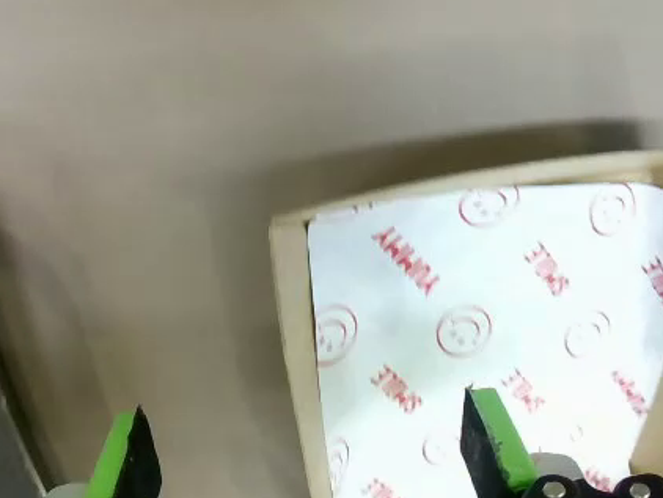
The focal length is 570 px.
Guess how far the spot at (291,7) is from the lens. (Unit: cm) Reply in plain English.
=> Depth: 14.4 centimetres.
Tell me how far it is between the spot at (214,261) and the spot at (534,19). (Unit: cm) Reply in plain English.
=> About 11.7 centimetres apart.
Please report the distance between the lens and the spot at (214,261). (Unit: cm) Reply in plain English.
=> I'd estimate 16.2 centimetres.
